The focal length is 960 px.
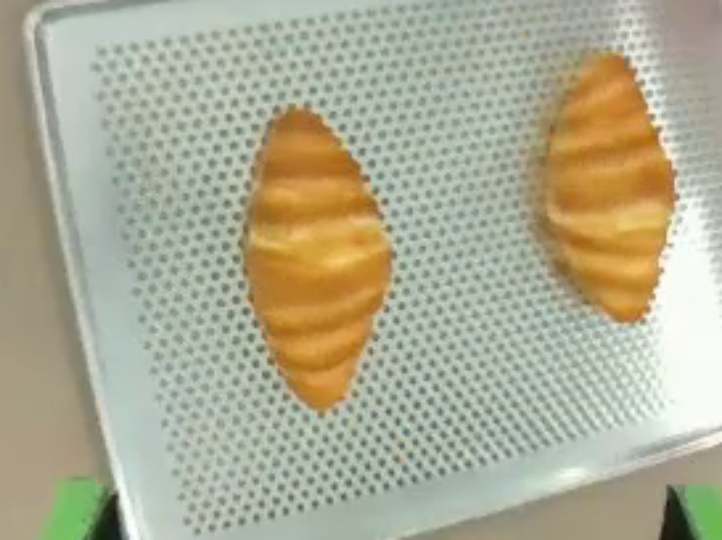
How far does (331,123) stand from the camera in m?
0.483

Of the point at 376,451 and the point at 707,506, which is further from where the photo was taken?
the point at 376,451

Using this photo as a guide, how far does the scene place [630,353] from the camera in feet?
1.796

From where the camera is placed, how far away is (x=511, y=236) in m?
0.517

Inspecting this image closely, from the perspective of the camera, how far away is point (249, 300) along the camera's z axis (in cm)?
47.2

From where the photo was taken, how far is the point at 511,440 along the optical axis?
535mm

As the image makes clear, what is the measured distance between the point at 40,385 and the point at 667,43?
393mm

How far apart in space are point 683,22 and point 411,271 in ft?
0.714

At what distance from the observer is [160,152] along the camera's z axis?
46.3 cm

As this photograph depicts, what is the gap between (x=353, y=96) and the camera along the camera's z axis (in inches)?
19.03

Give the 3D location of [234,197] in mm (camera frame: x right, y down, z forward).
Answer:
(-64, -36, 476)

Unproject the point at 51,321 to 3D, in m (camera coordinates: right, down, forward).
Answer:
(-0.155, 0.027, 0.464)

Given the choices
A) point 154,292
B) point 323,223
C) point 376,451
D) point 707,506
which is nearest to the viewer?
point 707,506

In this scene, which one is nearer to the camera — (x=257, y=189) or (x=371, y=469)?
(x=257, y=189)

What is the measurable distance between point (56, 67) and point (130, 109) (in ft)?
0.139

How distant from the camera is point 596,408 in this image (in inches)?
21.52

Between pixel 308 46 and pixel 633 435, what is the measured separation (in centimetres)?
29.7

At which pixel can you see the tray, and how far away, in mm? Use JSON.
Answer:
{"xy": [416, 51], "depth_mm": 488}
